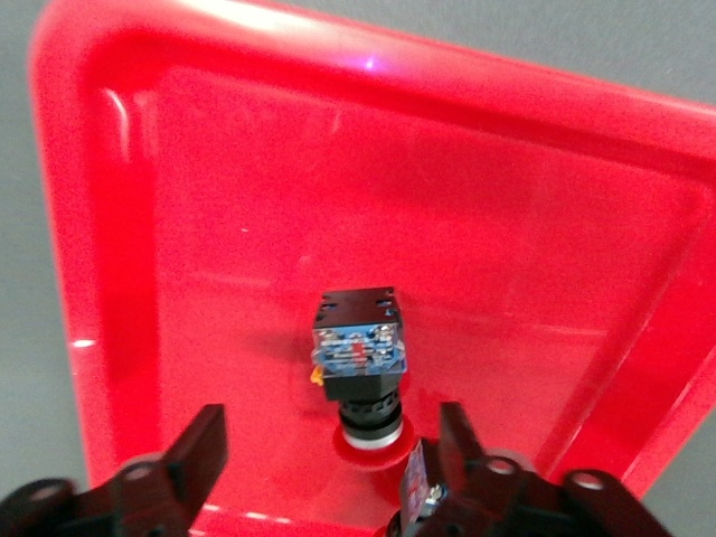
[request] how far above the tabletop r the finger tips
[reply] The tool tip's height over the tabletop is 46 mm.
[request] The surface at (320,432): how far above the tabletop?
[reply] Relative to the tabletop, the height of the surface at (320,432) is 0 mm.
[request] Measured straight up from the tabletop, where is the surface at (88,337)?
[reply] The surface at (88,337) is 21 mm above the tabletop.
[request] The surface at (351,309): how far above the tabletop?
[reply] Measured up from the tabletop, the surface at (351,309) is at 23 mm.
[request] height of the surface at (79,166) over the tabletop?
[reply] The surface at (79,166) is 21 mm above the tabletop.
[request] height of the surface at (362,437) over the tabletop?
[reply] Relative to the tabletop, the height of the surface at (362,437) is 34 mm.
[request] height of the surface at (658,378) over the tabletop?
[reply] Relative to the tabletop, the height of the surface at (658,378) is 15 mm.
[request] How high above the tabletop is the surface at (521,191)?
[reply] Measured up from the tabletop, the surface at (521,191) is at 0 mm.
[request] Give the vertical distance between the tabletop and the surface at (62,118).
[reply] Measured up from the tabletop, the surface at (62,118) is at 21 mm.
